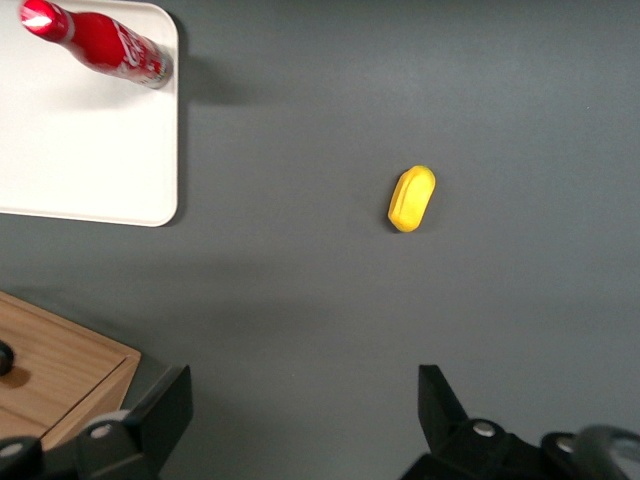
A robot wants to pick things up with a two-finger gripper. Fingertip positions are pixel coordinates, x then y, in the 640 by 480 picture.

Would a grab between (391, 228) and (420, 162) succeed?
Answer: Yes

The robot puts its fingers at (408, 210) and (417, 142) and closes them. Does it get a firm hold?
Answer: No

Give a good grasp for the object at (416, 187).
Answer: [[387, 189], [429, 204]]

